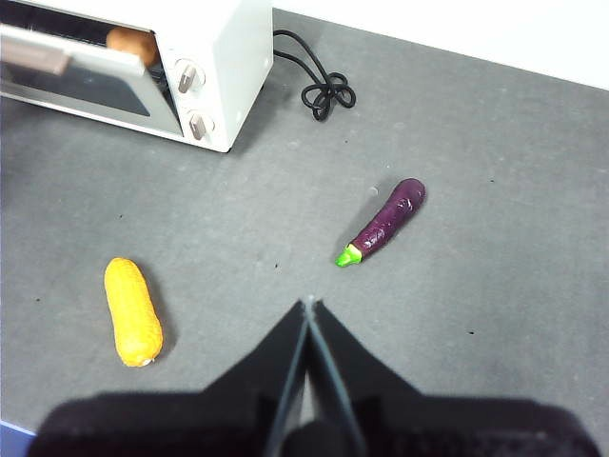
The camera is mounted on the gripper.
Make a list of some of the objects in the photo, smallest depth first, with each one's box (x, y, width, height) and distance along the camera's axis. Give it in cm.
- yellow corn: [105, 258, 58, 109]; 44.2 cm
- white toaster oven: [0, 0, 273, 152]; 47.0 cm
- purple eggplant: [336, 178, 89, 89]; 56.1 cm
- black power cord: [273, 30, 83, 91]; 68.4 cm

